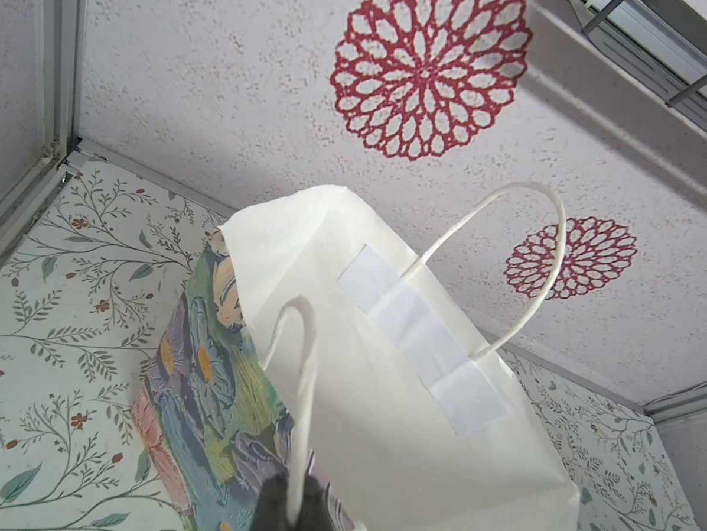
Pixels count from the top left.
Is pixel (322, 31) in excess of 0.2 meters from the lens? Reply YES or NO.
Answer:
YES
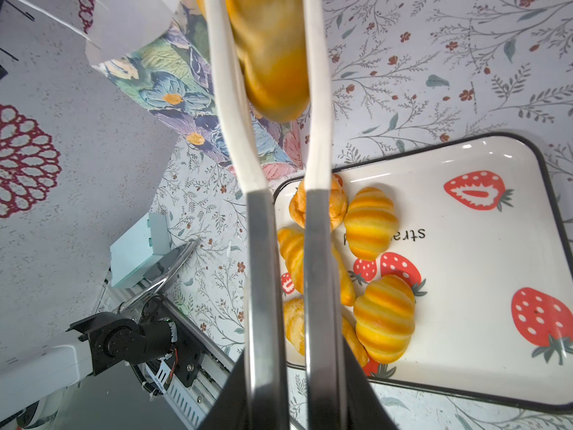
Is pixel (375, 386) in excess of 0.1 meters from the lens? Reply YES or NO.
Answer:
YES
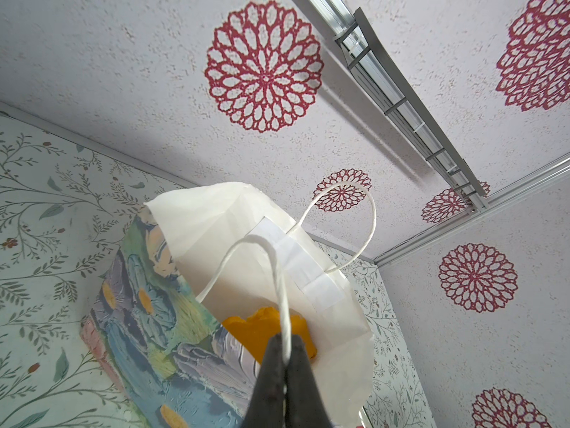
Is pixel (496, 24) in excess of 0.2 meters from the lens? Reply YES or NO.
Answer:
YES
